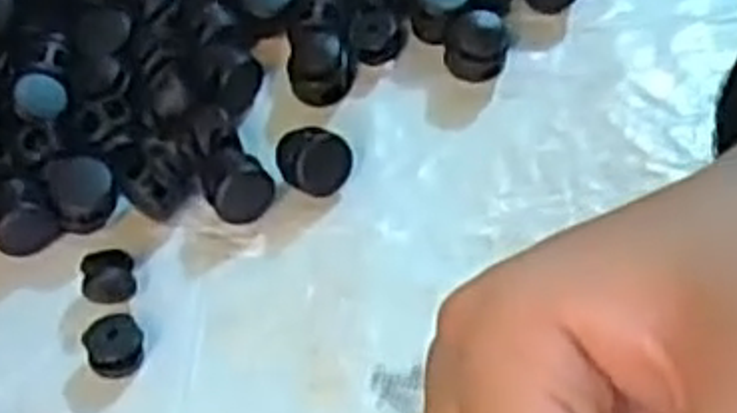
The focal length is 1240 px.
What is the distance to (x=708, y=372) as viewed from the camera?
189mm

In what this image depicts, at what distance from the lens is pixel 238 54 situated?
32.9 cm

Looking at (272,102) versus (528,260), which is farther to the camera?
(272,102)

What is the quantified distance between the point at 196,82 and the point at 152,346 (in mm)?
72

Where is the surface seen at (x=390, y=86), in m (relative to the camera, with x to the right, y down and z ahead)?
(0.006, -0.033, 0.340)

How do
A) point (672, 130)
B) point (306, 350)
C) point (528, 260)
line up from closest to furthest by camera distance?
1. point (528, 260)
2. point (306, 350)
3. point (672, 130)

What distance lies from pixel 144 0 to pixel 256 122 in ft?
0.155

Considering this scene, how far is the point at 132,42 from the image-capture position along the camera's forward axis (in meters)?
0.337

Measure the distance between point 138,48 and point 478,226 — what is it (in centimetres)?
10.5

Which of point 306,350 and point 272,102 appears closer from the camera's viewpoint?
point 306,350

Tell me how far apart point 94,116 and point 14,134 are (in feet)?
0.075

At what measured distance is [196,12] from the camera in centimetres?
33.9

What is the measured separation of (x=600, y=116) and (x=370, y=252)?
0.239 feet

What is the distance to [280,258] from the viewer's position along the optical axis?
1.015ft

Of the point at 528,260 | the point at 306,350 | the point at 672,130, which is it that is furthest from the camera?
the point at 672,130

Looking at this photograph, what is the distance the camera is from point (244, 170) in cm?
30.7

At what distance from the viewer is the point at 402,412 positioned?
283mm

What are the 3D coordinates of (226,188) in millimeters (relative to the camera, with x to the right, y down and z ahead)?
(-35, -5, 307)

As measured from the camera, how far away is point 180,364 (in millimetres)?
294

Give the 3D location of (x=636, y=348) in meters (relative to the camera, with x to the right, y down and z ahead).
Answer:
(0.041, 0.022, 0.193)

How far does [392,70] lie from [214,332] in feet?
0.301

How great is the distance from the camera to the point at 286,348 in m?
0.293

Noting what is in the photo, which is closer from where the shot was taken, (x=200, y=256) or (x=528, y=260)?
(x=528, y=260)
